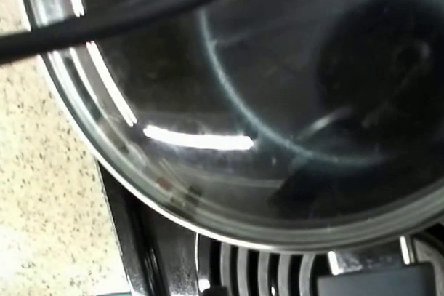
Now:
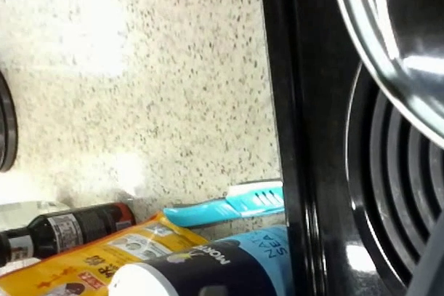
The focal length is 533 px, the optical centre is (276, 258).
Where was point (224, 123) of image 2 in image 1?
[67, 235]
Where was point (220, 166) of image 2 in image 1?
[68, 278]
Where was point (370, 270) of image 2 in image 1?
out of view
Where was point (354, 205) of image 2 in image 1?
out of view
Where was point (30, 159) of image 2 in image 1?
out of view
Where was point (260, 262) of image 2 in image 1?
out of view
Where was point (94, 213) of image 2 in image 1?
out of view
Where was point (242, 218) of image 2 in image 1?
out of view
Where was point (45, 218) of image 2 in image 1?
out of view
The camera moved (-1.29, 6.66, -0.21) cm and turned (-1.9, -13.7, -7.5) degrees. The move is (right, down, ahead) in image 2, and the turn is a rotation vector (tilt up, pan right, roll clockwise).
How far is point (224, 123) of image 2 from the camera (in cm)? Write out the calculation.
Match in image 1: (67, 235)
Lens distortion: small
Corrected for the turn = (67, 235) rotated by (1.9, 13.7, 7.5) degrees = (209, 202)
Shift in y = 202 - 123 = 79 px
Pixels from centre = 202 - 258 = -56 px
Depth = (focal length · move down - pixels from centre · move ahead) / shift = (533 · 6.66 - (-56) · (-0.21)) / 79 = (3549.78 - 11.76) / 79 = 3538.02 / 79 = 44.8 cm
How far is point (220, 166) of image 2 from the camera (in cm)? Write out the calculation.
Match in image 1: (68, 278)
Lens distortion: small
Corrected for the turn = (68, 278) rotated by (1.9, 13.7, 7.5) degrees = (205, 242)
Shift in y = 242 - 166 = 76 px
Pixels from centre = 242 - 258 = -16 px
Depth = (focal length · move down - pixels from centre · move ahead) / shift = (533 · 6.66 - (-16) · (-0.21)) / 76 = (3549.78 - 3.36) / 76 = 3546.42 / 76 = 46.7 cm
